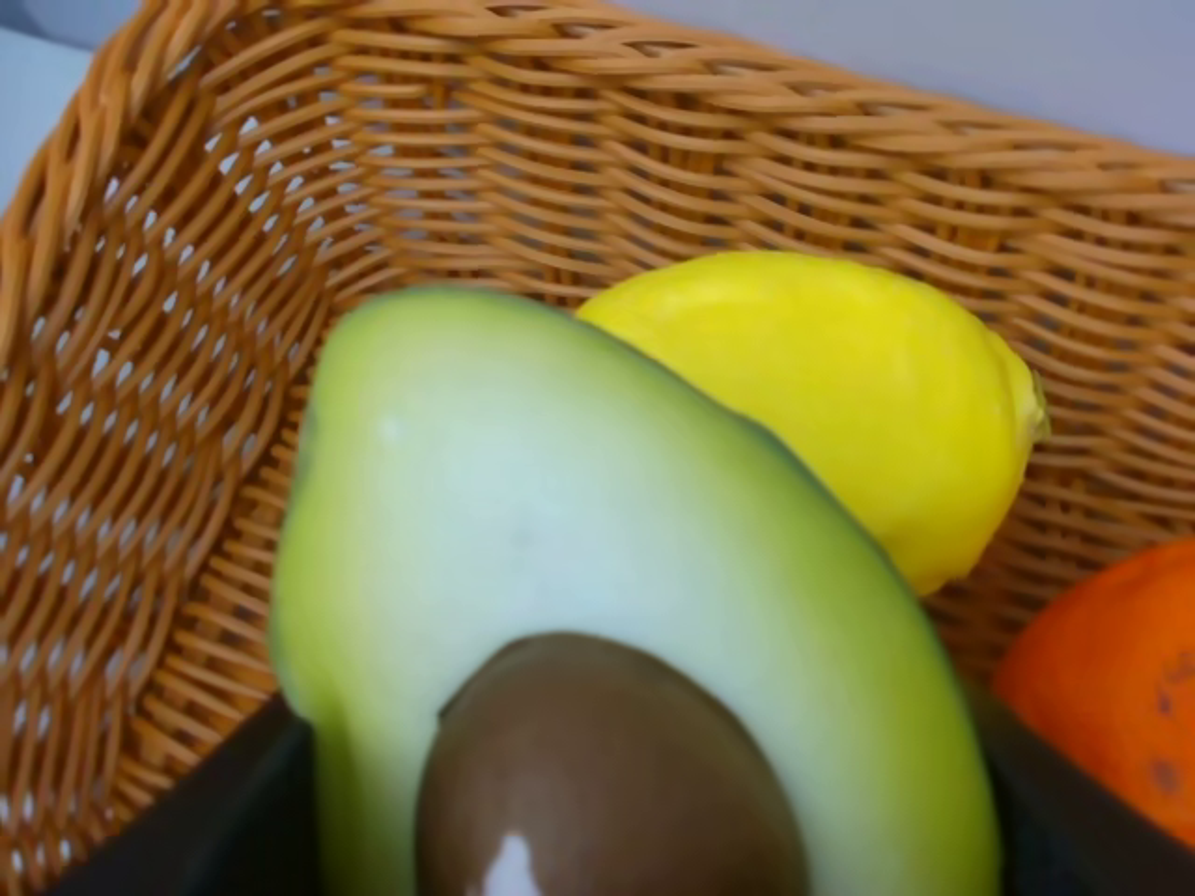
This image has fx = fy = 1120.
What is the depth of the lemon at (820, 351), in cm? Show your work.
Real size ≈ 5.8 cm
Edge pixels: (704, 257), (1009, 506)
Size in pixels = √((1009 − 704)² + (506 − 257)²) = 394 px
Depth = focal length × real size ÷ size in pixels = 1120 × 5.8 ÷ 394 = 16.5 cm
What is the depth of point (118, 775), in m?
0.095
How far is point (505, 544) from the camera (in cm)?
8.9
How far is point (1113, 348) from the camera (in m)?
0.197
